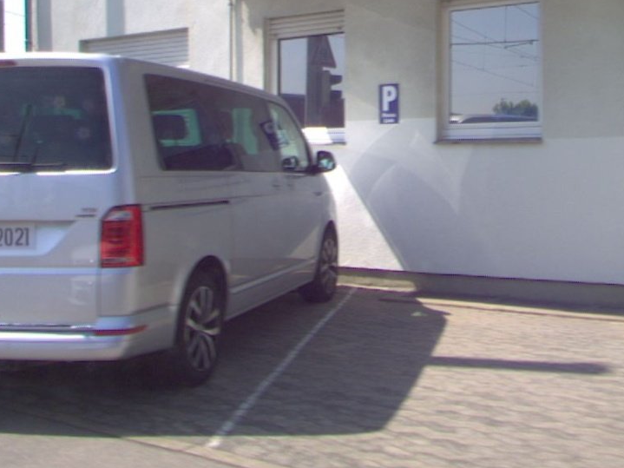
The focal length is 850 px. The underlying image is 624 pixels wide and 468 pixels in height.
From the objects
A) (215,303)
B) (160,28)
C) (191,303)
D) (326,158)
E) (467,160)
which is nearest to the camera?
(191,303)

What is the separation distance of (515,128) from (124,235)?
4775mm

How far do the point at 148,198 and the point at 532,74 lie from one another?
4917mm

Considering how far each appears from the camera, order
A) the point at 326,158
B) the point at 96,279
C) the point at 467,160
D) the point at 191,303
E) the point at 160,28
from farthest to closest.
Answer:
the point at 160,28
the point at 467,160
the point at 326,158
the point at 191,303
the point at 96,279

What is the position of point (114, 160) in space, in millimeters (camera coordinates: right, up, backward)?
(-1016, 371, -4471)

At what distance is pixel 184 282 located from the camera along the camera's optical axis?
16.5 ft

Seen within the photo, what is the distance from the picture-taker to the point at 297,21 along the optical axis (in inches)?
373

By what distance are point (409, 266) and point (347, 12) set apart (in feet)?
8.80

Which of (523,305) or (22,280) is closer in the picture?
(22,280)

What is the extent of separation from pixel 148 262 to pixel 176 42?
6.46 metres

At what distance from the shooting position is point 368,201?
899 cm

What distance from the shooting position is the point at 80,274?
455cm

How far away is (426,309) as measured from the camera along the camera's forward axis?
756 centimetres

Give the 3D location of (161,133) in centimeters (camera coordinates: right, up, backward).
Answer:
(-83, 54, -478)

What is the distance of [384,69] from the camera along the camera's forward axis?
8772 millimetres

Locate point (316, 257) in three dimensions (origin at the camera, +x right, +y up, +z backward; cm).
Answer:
(5, -20, -780)

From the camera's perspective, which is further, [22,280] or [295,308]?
[295,308]

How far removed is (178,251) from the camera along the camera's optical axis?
4.91 m

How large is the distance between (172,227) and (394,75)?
4475 millimetres

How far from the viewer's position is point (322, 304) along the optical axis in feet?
26.0

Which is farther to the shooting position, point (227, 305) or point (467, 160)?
point (467, 160)

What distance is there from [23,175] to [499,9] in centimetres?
537

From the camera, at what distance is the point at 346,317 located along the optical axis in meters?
7.32
